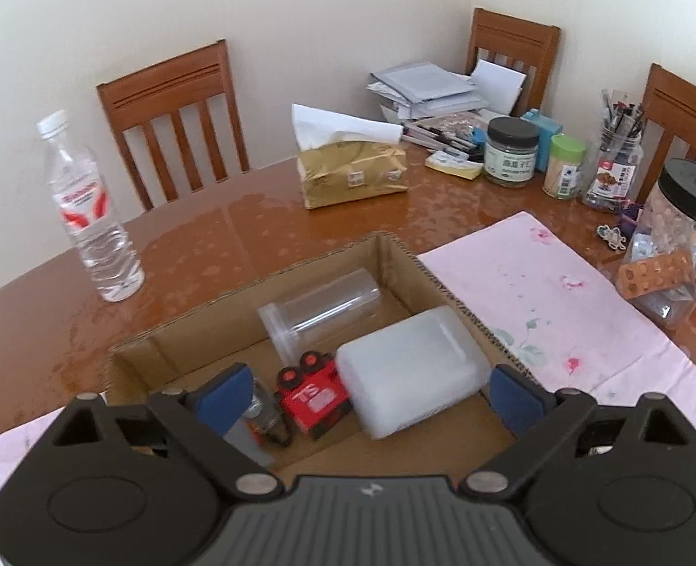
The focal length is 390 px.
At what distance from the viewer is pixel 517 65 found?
42.37 inches

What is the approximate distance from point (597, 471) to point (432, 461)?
0.201 meters

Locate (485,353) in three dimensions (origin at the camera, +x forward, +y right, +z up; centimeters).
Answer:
(23.9, 8.8, -4.5)

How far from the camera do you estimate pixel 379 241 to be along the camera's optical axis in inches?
12.76

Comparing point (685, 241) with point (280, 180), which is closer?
point (685, 241)

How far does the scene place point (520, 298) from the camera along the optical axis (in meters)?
0.344

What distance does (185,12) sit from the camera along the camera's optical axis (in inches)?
32.07

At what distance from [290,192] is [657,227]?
1.436 feet

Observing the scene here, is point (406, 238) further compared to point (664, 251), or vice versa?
point (406, 238)

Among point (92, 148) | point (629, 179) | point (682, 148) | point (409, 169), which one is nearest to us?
point (629, 179)

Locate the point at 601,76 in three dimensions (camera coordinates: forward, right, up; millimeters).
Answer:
(853, 732, 606)

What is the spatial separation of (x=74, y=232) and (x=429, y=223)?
38.9cm

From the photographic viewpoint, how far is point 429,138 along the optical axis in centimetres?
57.1

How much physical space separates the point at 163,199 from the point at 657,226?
118.0cm

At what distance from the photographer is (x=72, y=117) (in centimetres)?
82.7

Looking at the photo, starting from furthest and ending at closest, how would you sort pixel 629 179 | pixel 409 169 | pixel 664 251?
pixel 409 169, pixel 629 179, pixel 664 251

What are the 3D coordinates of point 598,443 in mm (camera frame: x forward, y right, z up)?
(79, 64, -42)

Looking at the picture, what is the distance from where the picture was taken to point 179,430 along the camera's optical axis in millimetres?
77

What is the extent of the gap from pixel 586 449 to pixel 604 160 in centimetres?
43.8

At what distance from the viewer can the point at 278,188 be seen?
0.526 meters

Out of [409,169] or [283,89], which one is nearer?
[409,169]

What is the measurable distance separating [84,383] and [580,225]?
0.583m

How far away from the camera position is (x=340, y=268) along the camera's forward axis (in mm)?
316
